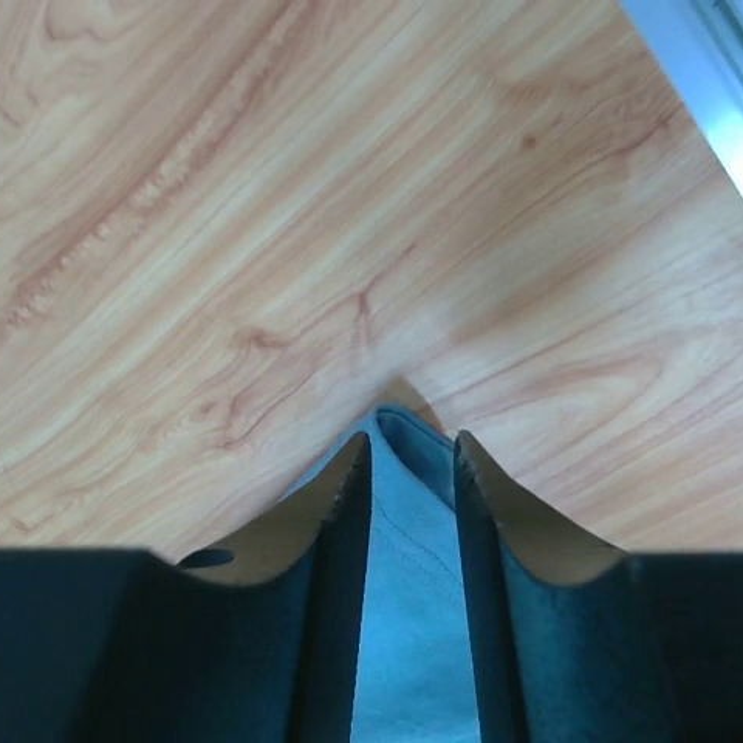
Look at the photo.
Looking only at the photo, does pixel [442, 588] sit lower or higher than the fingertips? In the photo, pixel [442, 588] appears lower than the fingertips.
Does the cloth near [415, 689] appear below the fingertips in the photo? Yes.
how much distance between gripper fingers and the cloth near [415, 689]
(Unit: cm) The cloth near [415, 689] is 12.6 cm away.
